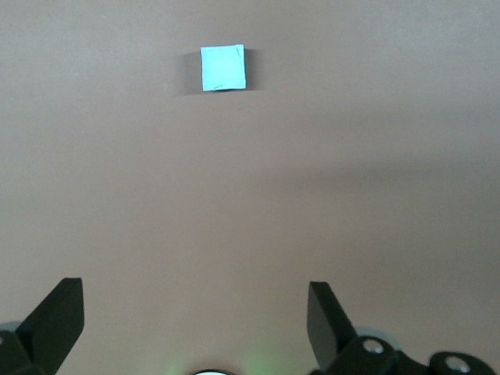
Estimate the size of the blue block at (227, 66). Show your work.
True size ~ 5.8 cm
Opposite edges: (202, 68), (244, 66)
Size in the image = sqrt((244 - 202)**2 + (68 - 66)**2) = 42 px
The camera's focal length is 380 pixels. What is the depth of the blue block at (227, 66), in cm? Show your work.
Distance from the camera = focal length * true size / size in the image = 380 * 5.8 / 42 = 52.5 cm
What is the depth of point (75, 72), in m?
0.597
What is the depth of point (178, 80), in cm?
59.6
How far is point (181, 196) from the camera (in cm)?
63.4
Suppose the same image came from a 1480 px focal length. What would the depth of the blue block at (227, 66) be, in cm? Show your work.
Distance from the camera = focal length * true size / size in the image = 1480 * 5.8 / 42 = 204.4 cm
